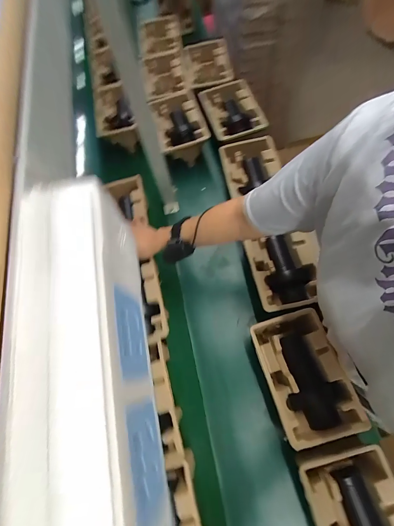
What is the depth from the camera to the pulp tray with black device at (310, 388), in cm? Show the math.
Edges: (286, 313), (332, 441)
Real size across the view ≈ 27.7 cm
Size in the image = sqrt((332 - 286)^2 + (441 - 313)^2) = 136 px
Focal length ≈ 260 px
Distance = focal length * real size / size in the image = 260 * 27.7 / 136 = 53.0 cm
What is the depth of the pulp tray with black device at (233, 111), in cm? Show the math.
Edges: (220, 85), (245, 139)
Real size across the view ≈ 18.4 cm
Size in the image = sqrt((245 - 220)^2 + (139 - 85)^2) = 60 px
Distance = focal length * real size / size in the image = 260 * 18.4 / 60 = 79.7 cm
